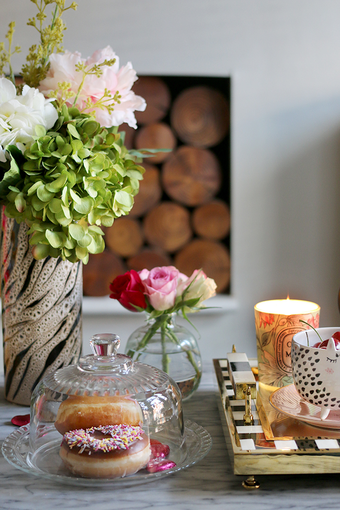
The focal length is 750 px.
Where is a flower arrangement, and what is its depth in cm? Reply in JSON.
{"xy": [163, 302], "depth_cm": 86.4}
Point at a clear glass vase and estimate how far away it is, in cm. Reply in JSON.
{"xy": [168, 351], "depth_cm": 88.6}
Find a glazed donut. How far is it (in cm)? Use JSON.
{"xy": [105, 451], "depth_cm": 68.5}
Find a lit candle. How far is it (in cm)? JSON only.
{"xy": [280, 336], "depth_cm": 83.3}
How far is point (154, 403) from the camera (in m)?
0.741
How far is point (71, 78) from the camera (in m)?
0.863
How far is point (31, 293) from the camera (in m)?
0.872
